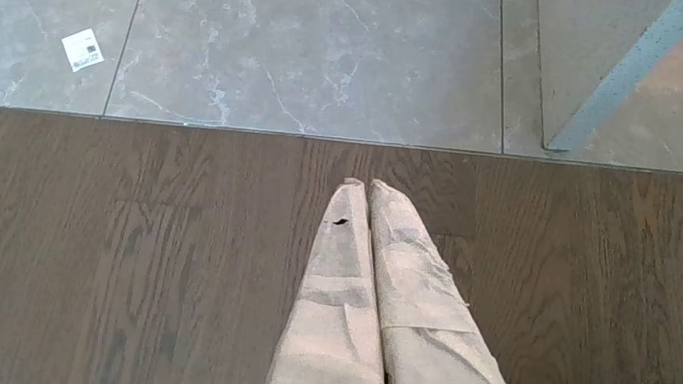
Say the depth of the spot at 464,130. Give it in centimetres.
Answer: 79.8 cm
Tell me the distance from the camera to the spot at 320,28. Give it in centimetres.
Answer: 86.7 cm
200 cm — is the spot at 41,308 closer than that to the camera?
Answer: yes
The spot at 380,22 or the spot at 604,23: which one is farther away from the camera?
Answer: the spot at 380,22
